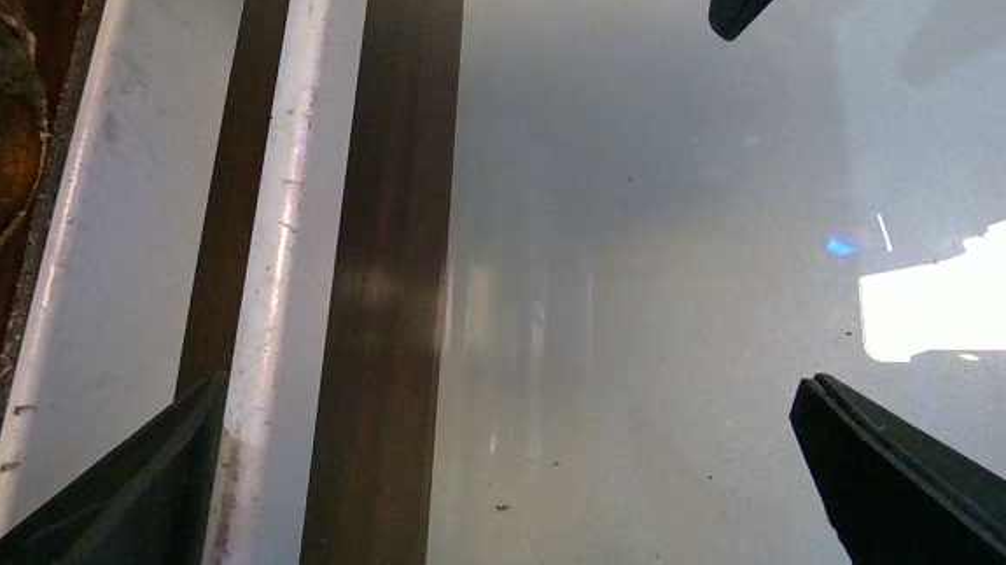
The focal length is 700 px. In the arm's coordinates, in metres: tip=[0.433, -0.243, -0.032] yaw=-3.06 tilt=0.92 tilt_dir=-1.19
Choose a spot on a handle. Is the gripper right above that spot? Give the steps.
Handle: at (298, 265)
Going straight down, the gripper lands at: (625, 461)
Gap right in the image ~ -0.024 m
Gap up in the image ~ 0.017 m
Image right, in the arm's axes = (cos(yaw), sin(yaw)) = (cos(-3.06), sin(-3.06)) = (-0.997, -0.082)
Image up, in the arm's axes = (-sin(yaw), cos(yaw)) = (0.082, -0.997)
Move = gap right * image right + gap up * image up = -0.024 * (-0.997, -0.082) + 0.017 * (0.082, -0.997) = (0.025, -0.015) m
Target = tip + move = (0.433, -0.243) + (0.025, -0.015) = (0.458, -0.258) m
Distance to move = sqrt(0.025**2 + (-0.015)**2) = 0.029 m
Lined up (within 0.02 m)? 0.029 >= 0.02, so no
